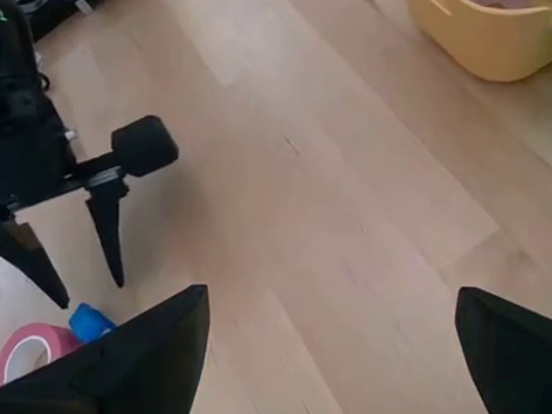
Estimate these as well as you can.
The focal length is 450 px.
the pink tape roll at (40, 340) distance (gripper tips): 301 mm
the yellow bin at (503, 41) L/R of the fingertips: right
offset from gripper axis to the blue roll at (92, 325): 157 mm left, 121 mm down
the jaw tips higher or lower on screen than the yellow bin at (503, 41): lower
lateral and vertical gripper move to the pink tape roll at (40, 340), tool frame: 199 mm left, 136 mm down
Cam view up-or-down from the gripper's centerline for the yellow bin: up
